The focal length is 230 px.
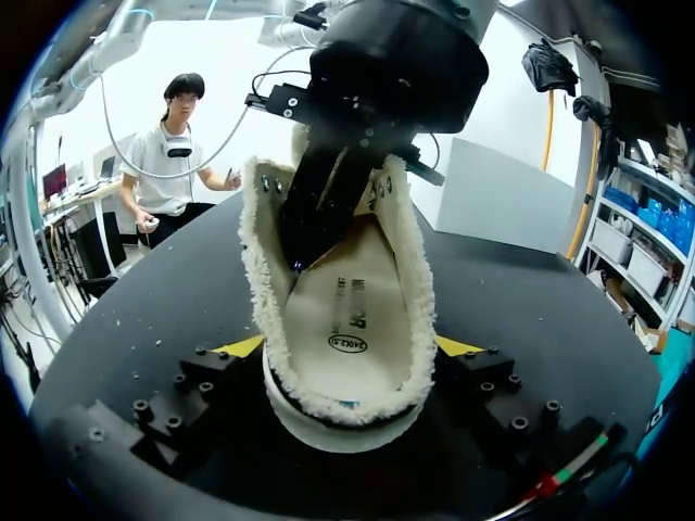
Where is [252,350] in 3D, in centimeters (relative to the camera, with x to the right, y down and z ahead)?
(-4.2, 4.0, 8.8)

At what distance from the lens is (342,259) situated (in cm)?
15.8

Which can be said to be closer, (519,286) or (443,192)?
(519,286)

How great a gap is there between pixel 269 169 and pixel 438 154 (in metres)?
0.276

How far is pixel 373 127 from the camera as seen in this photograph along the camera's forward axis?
111 mm

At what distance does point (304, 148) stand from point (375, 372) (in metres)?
0.129

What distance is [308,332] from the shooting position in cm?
10.6

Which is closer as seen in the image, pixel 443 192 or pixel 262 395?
pixel 262 395

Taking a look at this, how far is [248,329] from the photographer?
0.130 metres

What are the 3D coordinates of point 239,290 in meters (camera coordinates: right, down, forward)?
(-0.085, 0.025, 0.163)

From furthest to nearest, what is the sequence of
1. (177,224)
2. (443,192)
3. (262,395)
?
(177,224), (443,192), (262,395)

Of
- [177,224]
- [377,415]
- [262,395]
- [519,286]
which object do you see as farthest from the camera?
[177,224]

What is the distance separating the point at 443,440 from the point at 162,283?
23.2cm

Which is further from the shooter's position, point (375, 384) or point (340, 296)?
point (340, 296)

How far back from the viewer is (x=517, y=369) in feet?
0.360

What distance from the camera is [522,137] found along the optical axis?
1.106 m

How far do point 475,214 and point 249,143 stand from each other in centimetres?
137.9

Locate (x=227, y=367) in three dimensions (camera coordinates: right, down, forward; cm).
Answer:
(-4.4, 4.0, 6.8)

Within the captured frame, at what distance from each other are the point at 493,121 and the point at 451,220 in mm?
1429

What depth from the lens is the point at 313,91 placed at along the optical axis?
3.81 inches

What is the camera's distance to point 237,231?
0.848ft

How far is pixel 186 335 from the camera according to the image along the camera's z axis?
11.4 cm

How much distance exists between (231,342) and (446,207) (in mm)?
306
